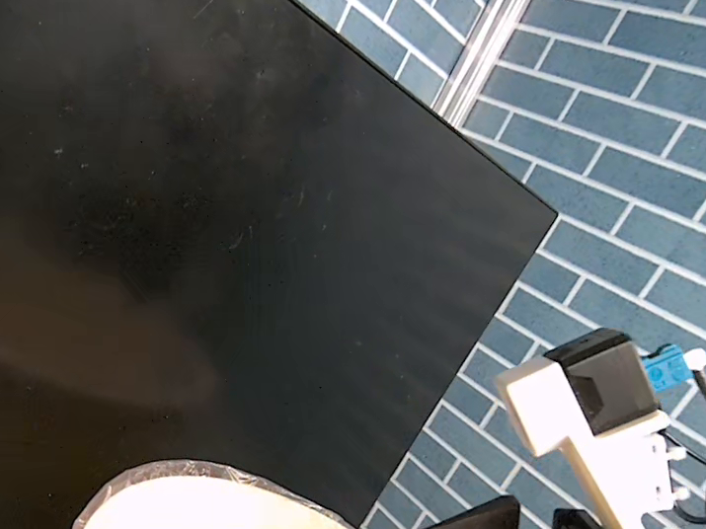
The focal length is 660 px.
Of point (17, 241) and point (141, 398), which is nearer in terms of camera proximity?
point (17, 241)

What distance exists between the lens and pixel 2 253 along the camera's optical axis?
292 mm

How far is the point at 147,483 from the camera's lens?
1.082 feet

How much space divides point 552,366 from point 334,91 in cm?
19.3

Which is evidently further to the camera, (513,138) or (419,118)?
(513,138)

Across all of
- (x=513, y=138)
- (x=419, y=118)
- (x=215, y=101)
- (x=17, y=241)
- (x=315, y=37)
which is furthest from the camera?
(x=513, y=138)

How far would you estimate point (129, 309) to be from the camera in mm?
352

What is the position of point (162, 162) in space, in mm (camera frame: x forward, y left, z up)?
(333, 96, 47)

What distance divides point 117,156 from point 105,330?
90mm

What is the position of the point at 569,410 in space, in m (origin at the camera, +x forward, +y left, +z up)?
(0.258, -0.074, -0.051)

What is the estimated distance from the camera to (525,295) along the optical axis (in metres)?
0.857

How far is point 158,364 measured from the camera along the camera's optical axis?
380 millimetres

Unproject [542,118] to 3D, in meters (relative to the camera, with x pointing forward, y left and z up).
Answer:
(0.894, -0.205, 0.147)

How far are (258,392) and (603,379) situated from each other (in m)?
0.242

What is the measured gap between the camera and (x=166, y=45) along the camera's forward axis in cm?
31.1

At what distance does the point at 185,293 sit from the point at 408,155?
16.2 cm

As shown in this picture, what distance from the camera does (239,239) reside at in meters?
0.384

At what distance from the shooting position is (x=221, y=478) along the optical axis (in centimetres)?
36.4

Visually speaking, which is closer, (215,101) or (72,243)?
(72,243)

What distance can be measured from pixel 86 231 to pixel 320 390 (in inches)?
8.92

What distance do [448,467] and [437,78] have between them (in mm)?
454

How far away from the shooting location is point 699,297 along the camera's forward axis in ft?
2.510

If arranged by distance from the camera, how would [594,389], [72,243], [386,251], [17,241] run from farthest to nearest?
1. [386,251]
2. [72,243]
3. [17,241]
4. [594,389]
